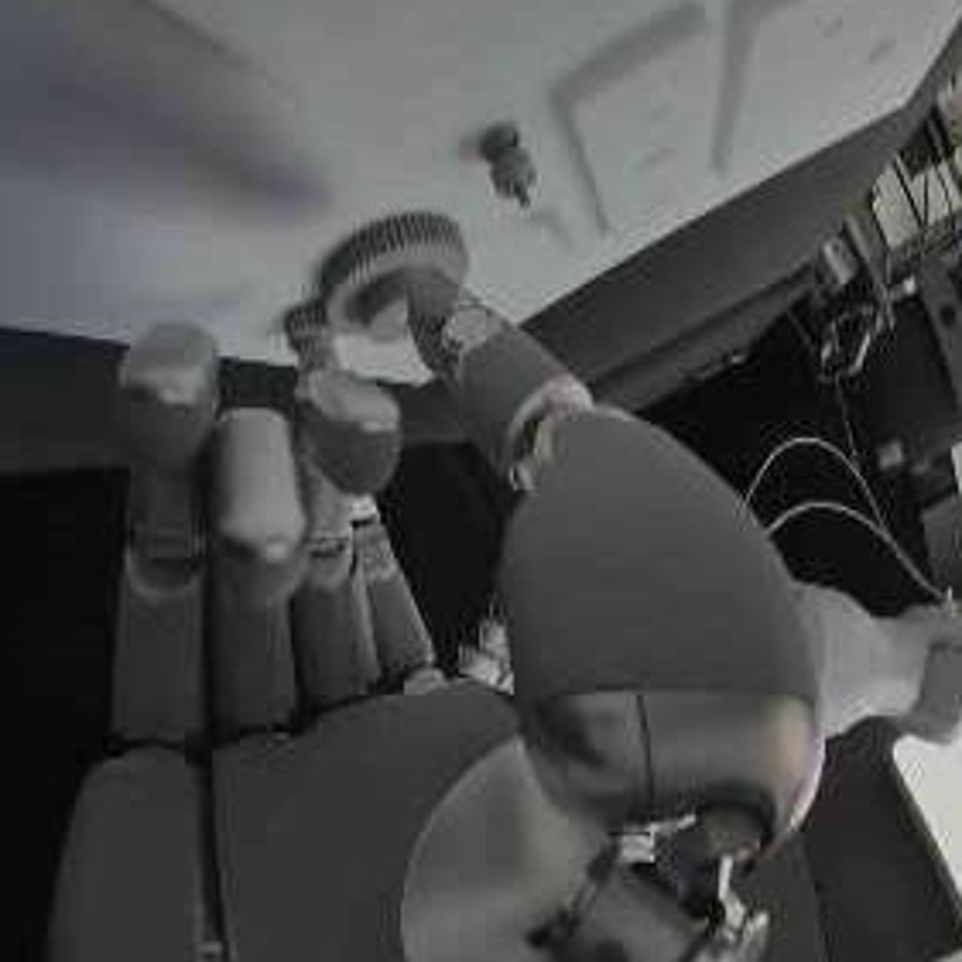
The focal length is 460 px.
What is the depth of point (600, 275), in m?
0.299
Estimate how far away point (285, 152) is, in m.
0.110
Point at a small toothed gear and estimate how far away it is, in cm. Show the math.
Location: (364, 282)
Endpoints: (331, 324), (448, 220)
Size in pixels = √((448 − 331)² + (324 − 220)²) = 157 px
Physical size ≈ 5.6 cm
Distance from the camera = focal length × physical size / size in pixels = 460 × 5.6 / 157 = 16.4 cm
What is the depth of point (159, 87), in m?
0.077
